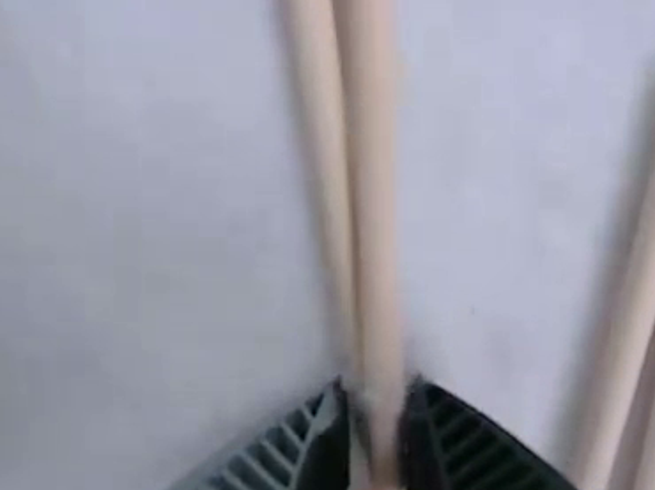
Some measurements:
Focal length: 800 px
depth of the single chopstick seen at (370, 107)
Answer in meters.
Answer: approx. 0.108 metres
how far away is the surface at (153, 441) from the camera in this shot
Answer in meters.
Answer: approx. 0.128 metres
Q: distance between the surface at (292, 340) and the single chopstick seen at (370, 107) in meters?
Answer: approx. 0.037 metres
